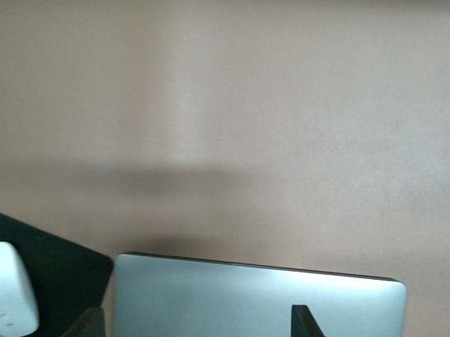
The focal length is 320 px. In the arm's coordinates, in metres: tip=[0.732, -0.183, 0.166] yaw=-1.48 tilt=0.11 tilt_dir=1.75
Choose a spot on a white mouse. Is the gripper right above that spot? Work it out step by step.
White mouse: at (0, 286)
Going straight down, the gripper lands at: (227, 236)
Gap right in the picture ≈ -0.249 m
Gap up in the picture ≈ -0.052 m
Picture right, in the arm's axes = (cos(yaw), sin(yaw)) = (cos(-1.48), sin(-1.48)) = (0.091, -0.996)
Picture up, in the arm's axes = (-sin(yaw), cos(yaw)) = (0.996, 0.091)
Move = gap right × picture right + gap up × picture up = -0.249 × (0.091, -0.996) + (-0.052) × (0.996, 0.091) = (-0.074, 0.243) m
Goal = tip + move = (0.732, -0.183) + (-0.074, 0.243) = (0.658, 0.060) m
Distance to move = √((-0.074)² + 0.243²) = 0.254 m
Lined up (within 0.02 m)? 0.254 ≥ 0.02, so no
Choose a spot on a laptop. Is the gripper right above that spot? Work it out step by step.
Laptop: at (198, 322)
Going straight down, the gripper lands at: (227, 236)
Gap right in the picture ≈ -0.033 m
Gap up in the picture ≈ -0.093 m
Picture right, in the arm's axes = (cos(yaw), sin(yaw)) = (cos(-1.48), sin(-1.48)) = (0.091, -0.996)
Picture up, in the arm's axes = (-sin(yaw), cos(yaw)) = (0.996, 0.091)
Move = gap right × picture right + gap up × picture up = -0.033 × (0.091, -0.996) + (-0.093) × (0.996, 0.091) = (-0.096, 0.024) m
Goal = tip + move = (0.732, -0.183) + (-0.096, 0.024) = (0.636, -0.159) m
Distance to move = √((-0.096)² + 0.024²) = 0.099 m
Lined up (within 0.02 m)? 0.099 ≥ 0.02, so no
